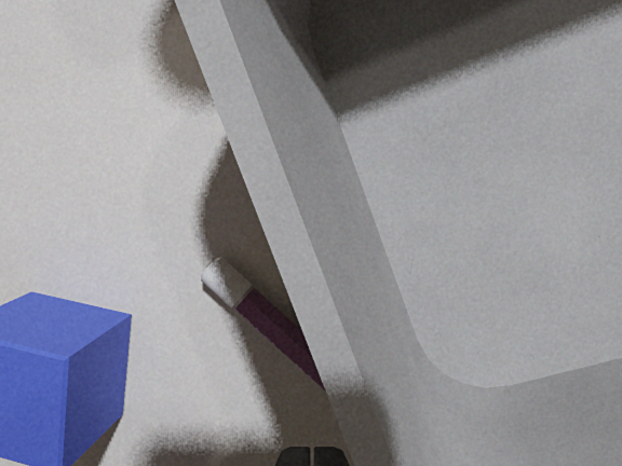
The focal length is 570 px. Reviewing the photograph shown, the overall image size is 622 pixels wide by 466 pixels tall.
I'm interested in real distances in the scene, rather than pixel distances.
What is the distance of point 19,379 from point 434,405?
11.4cm

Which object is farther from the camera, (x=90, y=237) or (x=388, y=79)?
(x=90, y=237)

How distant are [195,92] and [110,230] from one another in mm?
54

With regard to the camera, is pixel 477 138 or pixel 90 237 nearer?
pixel 477 138

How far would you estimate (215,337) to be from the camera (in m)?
0.186

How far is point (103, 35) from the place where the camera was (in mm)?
173

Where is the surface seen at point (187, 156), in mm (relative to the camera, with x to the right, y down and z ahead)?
(-38, -24, 176)

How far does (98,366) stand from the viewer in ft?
0.566

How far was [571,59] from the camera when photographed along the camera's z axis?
148 millimetres

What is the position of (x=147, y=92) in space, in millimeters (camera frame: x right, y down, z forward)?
(-50, -43, 174)

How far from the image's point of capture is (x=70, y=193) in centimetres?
18.5

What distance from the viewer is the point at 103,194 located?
18.3cm

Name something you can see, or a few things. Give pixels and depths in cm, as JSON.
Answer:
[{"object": "block", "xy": [37, 380], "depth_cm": 15.7}]

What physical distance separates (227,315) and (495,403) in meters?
0.085

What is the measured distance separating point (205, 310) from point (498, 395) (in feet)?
0.306

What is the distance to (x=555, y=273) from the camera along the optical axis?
159 mm

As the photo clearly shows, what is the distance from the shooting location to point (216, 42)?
8.3 centimetres
